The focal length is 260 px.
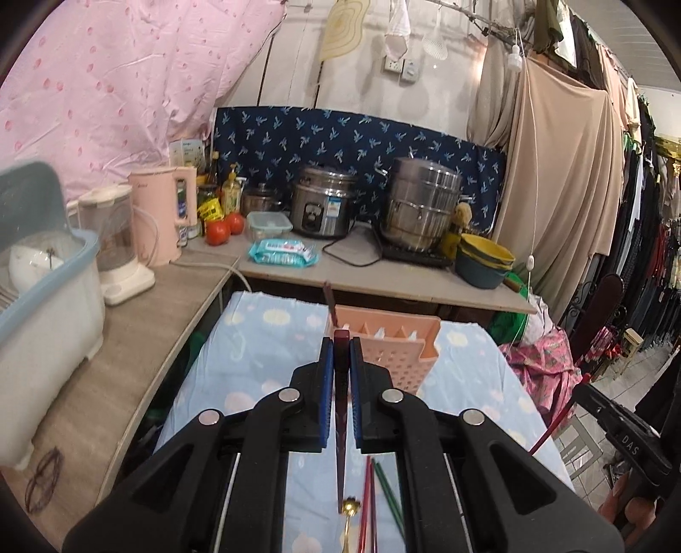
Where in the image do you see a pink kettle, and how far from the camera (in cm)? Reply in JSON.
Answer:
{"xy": [164, 213], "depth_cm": 51.2}

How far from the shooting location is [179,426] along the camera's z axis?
0.887 ft

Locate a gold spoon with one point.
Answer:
(350, 511)

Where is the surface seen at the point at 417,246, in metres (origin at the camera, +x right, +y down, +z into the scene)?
(0.273, -0.105, 0.906)

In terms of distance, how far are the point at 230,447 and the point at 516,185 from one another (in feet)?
4.513

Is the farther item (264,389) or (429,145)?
(429,145)

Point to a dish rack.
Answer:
(47, 272)

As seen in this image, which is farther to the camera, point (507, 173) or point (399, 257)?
point (507, 173)

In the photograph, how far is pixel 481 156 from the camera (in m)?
1.044

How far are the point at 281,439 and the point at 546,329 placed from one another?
1.253m

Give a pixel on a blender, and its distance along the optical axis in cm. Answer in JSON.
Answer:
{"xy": [117, 238], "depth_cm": 40.4}

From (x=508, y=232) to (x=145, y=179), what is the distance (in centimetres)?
144.1

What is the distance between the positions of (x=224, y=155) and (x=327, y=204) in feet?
2.058

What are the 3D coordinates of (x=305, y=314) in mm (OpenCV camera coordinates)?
(-79, 86, 577)

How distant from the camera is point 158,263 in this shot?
1.781 feet

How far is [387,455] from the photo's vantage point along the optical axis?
309mm

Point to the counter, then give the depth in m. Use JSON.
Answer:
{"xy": [141, 336], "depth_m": 0.344}

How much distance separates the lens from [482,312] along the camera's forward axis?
0.896 meters

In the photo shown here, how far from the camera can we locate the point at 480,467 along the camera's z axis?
44 mm

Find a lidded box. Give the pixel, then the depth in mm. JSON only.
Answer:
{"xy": [269, 223], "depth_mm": 840}

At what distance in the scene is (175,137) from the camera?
0.785 m

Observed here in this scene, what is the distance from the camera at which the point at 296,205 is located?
3.047ft

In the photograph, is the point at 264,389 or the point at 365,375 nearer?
the point at 365,375
